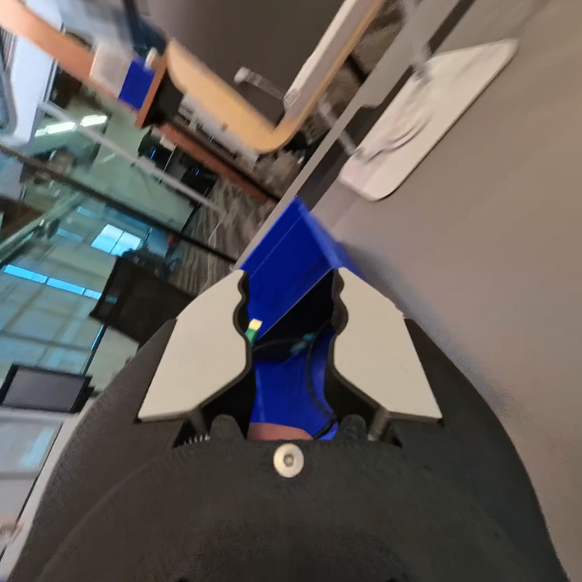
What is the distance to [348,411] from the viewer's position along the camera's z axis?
70 mm

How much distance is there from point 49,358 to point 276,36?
599.2 centimetres

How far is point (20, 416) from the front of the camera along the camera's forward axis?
11.938ft

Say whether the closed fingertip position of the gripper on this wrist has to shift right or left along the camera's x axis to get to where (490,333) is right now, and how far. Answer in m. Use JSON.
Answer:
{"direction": "right", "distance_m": 0.166}

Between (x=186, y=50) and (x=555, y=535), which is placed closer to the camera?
(x=555, y=535)

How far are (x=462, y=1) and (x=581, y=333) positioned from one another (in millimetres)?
551

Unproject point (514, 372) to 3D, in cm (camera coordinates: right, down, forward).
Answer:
(16.7, 6.1, 18.3)

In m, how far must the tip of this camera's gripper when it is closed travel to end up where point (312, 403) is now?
0.23

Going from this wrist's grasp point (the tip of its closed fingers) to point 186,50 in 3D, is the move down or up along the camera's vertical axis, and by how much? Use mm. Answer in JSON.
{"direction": "up", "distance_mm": 325}

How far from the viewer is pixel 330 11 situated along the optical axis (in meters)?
0.27

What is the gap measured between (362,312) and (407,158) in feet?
1.16

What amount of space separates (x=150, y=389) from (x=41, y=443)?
17.979ft

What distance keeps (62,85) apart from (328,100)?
4190 millimetres

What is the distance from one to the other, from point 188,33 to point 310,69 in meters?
0.21

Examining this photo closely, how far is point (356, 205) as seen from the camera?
0.41 meters

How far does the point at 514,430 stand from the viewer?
171 mm

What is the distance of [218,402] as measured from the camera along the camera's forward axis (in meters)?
0.07

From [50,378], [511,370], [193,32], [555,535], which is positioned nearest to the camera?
[555,535]

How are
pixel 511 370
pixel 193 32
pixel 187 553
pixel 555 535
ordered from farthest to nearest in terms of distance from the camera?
pixel 193 32 → pixel 511 370 → pixel 555 535 → pixel 187 553

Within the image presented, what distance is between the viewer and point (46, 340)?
444.2 cm

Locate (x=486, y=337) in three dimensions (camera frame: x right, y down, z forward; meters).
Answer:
(0.163, 0.039, 0.204)

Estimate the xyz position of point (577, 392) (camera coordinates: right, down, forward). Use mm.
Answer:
(184, 65, 156)

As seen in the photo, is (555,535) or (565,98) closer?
(555,535)

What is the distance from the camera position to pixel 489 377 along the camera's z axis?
19.2 centimetres

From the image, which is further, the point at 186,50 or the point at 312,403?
the point at 186,50

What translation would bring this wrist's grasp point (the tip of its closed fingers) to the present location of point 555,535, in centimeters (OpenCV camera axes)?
(15.5, 15.3, 0.0)

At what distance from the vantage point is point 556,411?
160 mm
